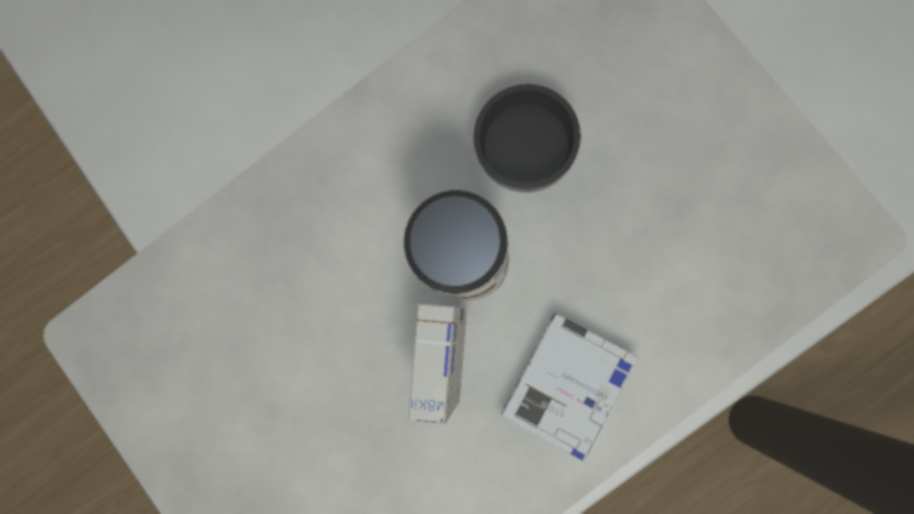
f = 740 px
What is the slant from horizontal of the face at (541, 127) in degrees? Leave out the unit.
0
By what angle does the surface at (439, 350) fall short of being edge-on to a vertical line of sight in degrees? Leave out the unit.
90
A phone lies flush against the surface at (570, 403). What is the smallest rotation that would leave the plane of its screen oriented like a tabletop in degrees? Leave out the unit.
0
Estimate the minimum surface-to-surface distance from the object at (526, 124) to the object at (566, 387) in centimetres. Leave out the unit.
8.1
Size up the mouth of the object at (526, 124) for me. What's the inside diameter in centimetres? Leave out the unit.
6.1
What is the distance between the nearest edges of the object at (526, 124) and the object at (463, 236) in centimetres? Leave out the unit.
2.6
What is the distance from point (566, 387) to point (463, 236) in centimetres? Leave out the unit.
15.3
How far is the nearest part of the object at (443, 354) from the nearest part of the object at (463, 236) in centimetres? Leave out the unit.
0.6
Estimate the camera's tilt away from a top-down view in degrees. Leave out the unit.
6
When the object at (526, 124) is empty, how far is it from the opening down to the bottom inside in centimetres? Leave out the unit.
2.7
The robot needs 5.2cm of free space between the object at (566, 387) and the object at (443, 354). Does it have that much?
no
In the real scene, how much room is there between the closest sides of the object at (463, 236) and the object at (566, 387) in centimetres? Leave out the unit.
4.0
